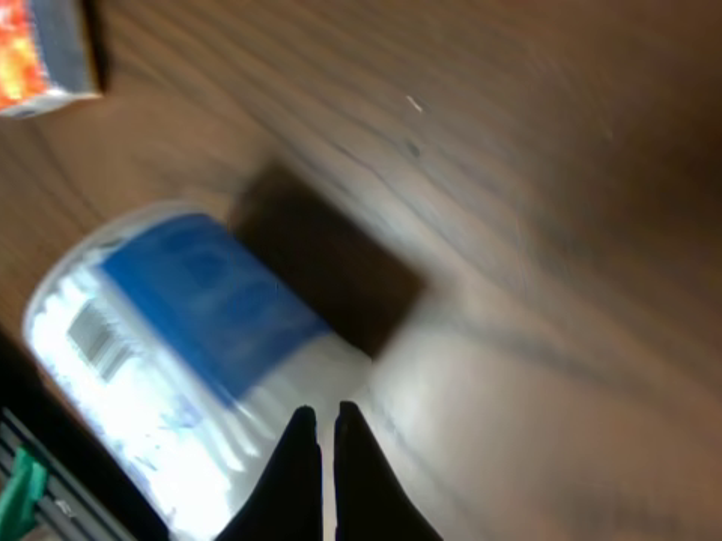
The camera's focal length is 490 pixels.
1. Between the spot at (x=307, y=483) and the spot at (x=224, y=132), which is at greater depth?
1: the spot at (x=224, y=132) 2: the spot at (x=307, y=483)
1
